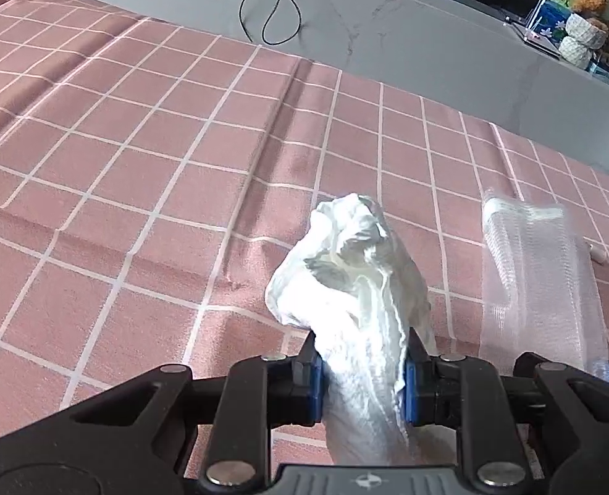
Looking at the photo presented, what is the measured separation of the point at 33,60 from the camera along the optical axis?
29.0 centimetres

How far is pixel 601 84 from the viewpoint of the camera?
1.179 metres

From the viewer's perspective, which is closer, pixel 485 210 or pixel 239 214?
pixel 239 214

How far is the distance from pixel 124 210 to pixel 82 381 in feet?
0.302

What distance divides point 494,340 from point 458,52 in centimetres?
124.5

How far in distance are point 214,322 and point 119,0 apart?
1.460 meters

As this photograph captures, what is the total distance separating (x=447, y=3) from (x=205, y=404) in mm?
1448

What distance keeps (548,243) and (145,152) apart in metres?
0.240

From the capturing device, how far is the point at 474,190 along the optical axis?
304 mm

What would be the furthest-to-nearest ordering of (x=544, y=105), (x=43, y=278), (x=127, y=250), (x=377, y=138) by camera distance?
(x=544, y=105) → (x=377, y=138) → (x=127, y=250) → (x=43, y=278)

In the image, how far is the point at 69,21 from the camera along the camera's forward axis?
0.348m

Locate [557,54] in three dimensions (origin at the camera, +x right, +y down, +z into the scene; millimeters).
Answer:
(785, -615, 1207)

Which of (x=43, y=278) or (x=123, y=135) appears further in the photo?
(x=123, y=135)

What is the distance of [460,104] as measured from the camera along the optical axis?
133.3 centimetres

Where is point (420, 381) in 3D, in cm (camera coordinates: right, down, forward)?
(2.6, 3.1, 10.0)

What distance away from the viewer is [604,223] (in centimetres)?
32.8

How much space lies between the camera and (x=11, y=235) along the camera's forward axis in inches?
7.32

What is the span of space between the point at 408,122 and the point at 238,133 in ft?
0.478

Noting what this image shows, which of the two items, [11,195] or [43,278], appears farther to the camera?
[11,195]

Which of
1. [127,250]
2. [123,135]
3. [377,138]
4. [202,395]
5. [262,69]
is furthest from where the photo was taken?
[262,69]

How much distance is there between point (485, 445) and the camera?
65 millimetres

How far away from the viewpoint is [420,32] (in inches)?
47.28

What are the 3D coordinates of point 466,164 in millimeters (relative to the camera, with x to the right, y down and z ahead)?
(120, -62, 328)
